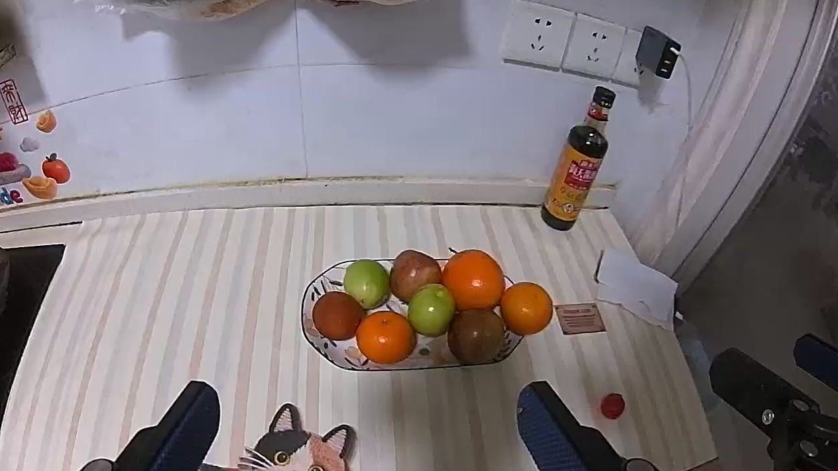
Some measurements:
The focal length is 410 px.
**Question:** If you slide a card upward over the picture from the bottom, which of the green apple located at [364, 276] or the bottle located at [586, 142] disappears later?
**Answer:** the bottle

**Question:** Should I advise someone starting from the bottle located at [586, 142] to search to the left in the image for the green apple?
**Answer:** yes

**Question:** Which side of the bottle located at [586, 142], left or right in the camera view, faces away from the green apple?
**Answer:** right

